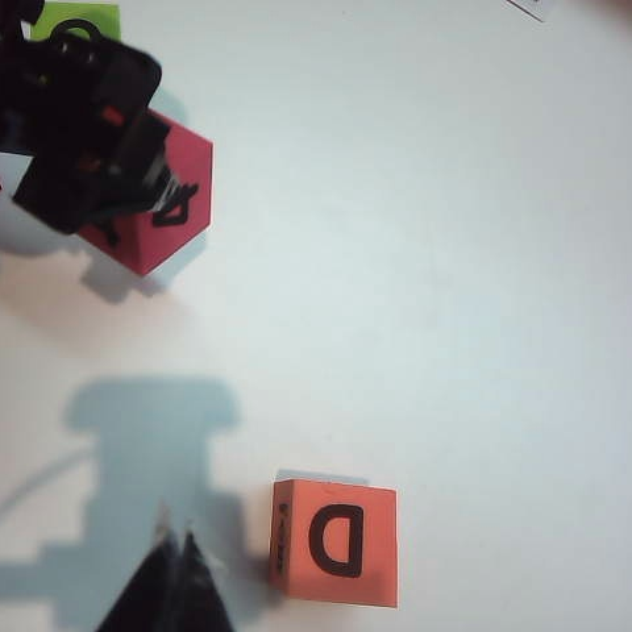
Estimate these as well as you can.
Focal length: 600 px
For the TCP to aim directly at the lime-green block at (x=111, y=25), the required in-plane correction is 68 mm left and 42 mm up.
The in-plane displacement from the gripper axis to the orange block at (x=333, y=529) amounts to 52 mm right and 148 mm down.
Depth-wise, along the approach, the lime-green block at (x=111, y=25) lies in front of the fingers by 318 mm.
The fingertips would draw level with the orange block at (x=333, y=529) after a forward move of 123 mm.
